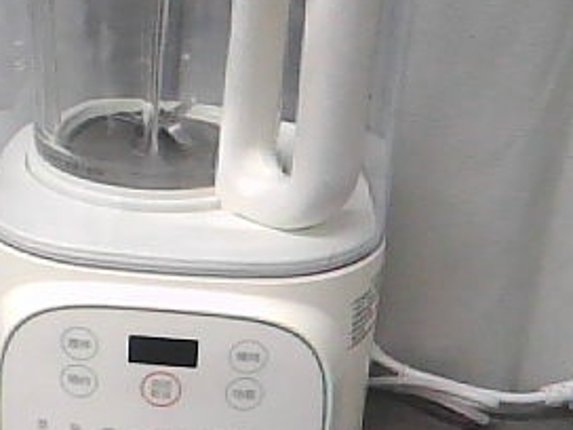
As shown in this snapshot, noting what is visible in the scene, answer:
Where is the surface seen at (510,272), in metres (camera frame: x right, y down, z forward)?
(0.135, 0.036, 0.653)

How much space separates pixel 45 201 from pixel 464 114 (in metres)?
0.263

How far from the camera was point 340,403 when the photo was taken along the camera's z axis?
1.544ft

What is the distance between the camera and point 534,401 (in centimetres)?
64.4

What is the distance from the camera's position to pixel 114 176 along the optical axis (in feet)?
1.566

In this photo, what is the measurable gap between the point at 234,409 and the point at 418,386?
219mm

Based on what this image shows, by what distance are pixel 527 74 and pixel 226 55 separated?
0.714 feet

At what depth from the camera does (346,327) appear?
0.466m

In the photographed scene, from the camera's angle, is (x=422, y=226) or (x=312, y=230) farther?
(x=422, y=226)

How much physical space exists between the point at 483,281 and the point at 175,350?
269 mm

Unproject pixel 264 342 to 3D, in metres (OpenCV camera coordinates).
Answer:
(-0.009, 0.054, 0.440)

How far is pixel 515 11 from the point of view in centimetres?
59.8

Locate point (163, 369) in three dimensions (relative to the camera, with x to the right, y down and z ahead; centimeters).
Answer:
(-5.3, 6.7, 44.2)

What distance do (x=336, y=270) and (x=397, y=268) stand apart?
0.196m

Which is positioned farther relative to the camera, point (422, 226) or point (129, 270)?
point (422, 226)

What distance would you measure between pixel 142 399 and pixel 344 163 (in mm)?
134

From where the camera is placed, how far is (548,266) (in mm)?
657

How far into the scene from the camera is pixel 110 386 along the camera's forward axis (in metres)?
0.445

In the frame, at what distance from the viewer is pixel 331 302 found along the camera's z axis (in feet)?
1.488

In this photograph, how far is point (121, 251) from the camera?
1.428 feet
